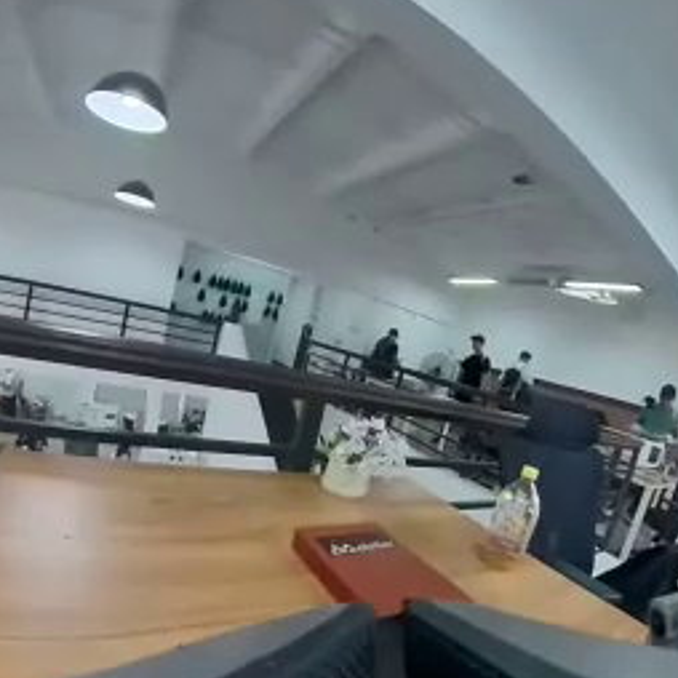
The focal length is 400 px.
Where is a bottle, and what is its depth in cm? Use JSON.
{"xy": [513, 524], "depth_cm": 72.6}
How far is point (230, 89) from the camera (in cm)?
366.9
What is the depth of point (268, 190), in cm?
556.4
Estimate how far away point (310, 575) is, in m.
0.560
